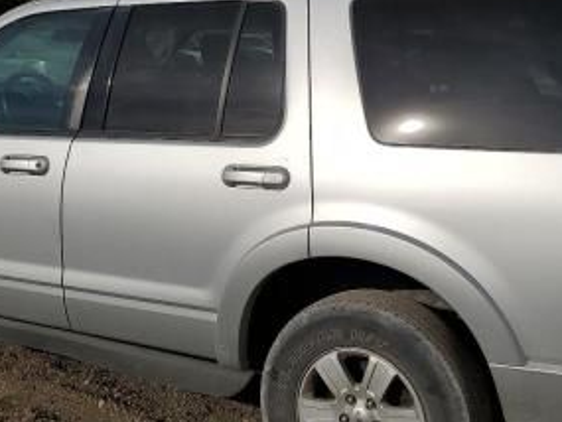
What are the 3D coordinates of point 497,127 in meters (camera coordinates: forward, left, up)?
(3.26, -0.67, 0.26)

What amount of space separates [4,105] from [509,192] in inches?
90.0

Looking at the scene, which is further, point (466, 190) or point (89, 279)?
point (89, 279)

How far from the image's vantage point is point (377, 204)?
339 cm

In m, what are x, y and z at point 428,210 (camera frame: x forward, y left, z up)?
(3.30, -0.46, 0.01)

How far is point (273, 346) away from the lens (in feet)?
12.2

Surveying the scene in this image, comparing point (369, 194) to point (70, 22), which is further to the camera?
point (70, 22)

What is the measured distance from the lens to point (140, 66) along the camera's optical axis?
4.06 m

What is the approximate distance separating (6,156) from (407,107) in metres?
1.74

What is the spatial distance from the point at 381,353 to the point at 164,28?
1.53 meters

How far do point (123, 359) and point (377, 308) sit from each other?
1.19m

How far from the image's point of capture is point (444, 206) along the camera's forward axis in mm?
3276

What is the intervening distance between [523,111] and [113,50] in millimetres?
1708

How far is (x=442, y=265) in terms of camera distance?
130 inches

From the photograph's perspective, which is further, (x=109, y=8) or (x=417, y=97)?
(x=109, y=8)

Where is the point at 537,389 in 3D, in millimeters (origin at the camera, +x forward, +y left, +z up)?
(3262, -772, -533)

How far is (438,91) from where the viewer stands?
339 cm

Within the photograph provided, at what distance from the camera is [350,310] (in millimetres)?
3463

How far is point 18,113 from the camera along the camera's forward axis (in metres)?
4.37

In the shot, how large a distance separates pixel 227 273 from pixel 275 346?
298 mm

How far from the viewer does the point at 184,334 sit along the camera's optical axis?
3880 millimetres
